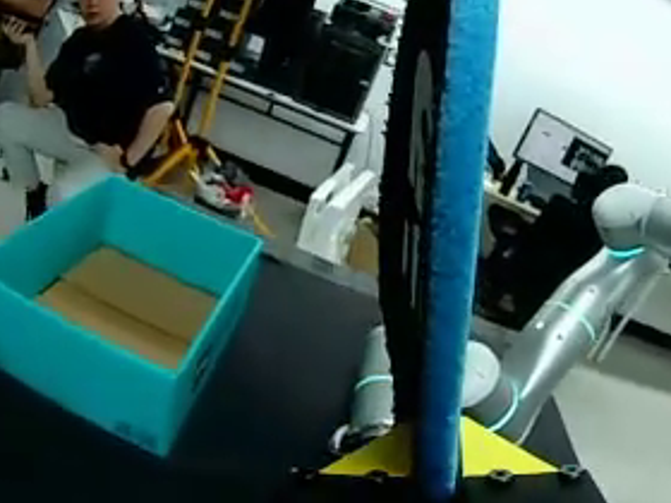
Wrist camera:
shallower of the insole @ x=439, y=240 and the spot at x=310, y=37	insole @ x=439, y=240
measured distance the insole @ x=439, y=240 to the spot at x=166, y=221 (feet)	2.7
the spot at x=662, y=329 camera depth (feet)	11.5
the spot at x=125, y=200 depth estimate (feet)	2.7
